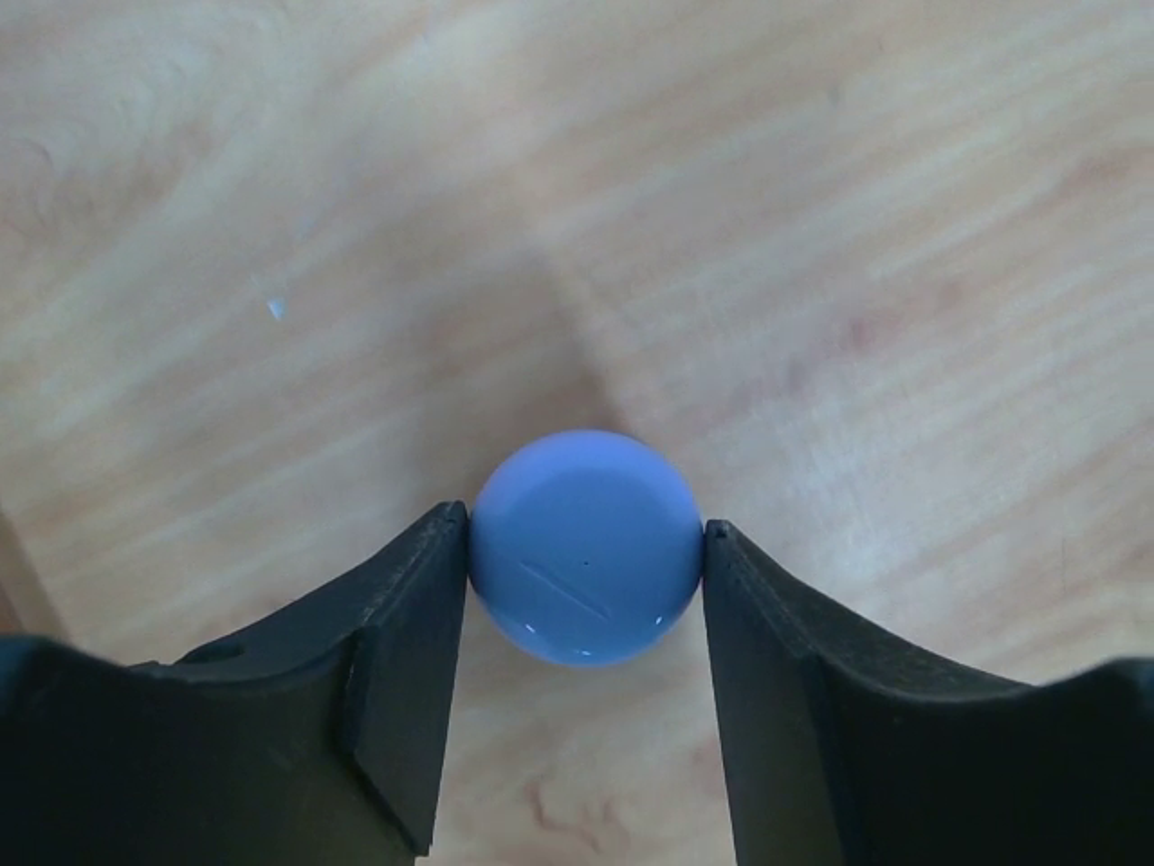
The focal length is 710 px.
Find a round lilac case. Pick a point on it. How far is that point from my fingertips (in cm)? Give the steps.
Where the fingertips would meet: at (584, 527), depth ~ 14.9 cm
Round lilac case: at (586, 522), depth ~ 13.4 cm
Forward = object depth - fingertip depth = 13.4 - 14.9 = -1.5 cm
Right of the fingertips ~ 0.1 cm
Down from the fingertips ~ -0.3 cm
Straight-line distance = sqrt(forward**2 + right**2 + down**2) = sqrt((-1.5)**2 + 0.1**2 + (-0.3)**2) = 1.5 cm
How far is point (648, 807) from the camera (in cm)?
17.0
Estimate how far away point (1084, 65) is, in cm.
14.7
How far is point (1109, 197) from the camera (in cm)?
15.2
